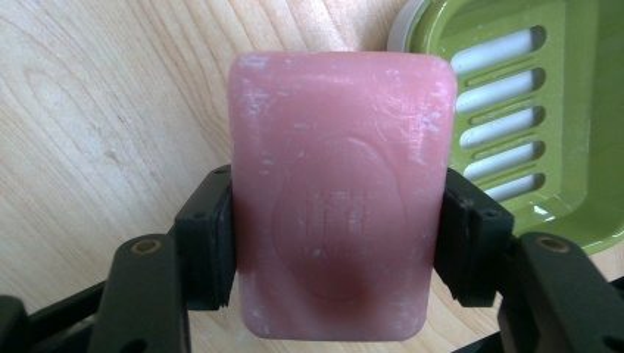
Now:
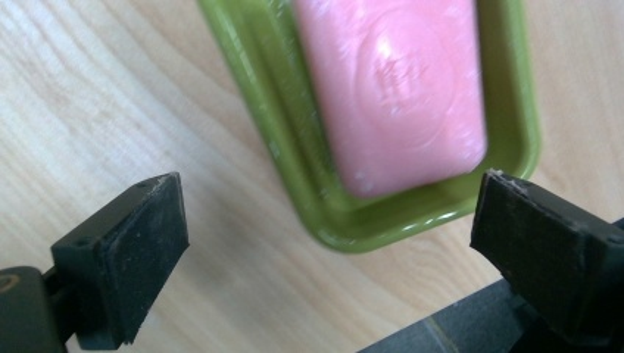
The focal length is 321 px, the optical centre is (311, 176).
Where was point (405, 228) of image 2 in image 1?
hidden
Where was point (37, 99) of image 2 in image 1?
[194, 126]
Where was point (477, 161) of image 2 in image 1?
moved
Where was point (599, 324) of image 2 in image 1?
on the gripper
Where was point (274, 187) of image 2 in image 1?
hidden
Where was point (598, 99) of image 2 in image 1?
out of view
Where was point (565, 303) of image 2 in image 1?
on the gripper
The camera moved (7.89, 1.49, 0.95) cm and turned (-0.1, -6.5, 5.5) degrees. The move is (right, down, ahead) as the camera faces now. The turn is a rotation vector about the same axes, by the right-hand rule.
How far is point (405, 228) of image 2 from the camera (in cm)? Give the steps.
Same point in image 1: hidden, so can't triangulate
Depth by eye ~ 13.1 cm
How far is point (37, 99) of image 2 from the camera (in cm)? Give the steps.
Same point in image 1: (194, 126)
Lens distortion: small
With the camera's turn undone = (194, 126) rotated by (0.1, 6.5, -5.5) degrees = (230, 137)
Disparity in x = 230 - 37 = 193 px
Pixels from centre = 230 - 311 = -81 px
Depth = (focal length * move right - pixels from centre * move ahead) / disparity = (321 * 7.89 - (-81) * 0.95) / 193 = (2532.69 - (-76.95)) / 193 = 2609.64 / 193 = 13.5 cm
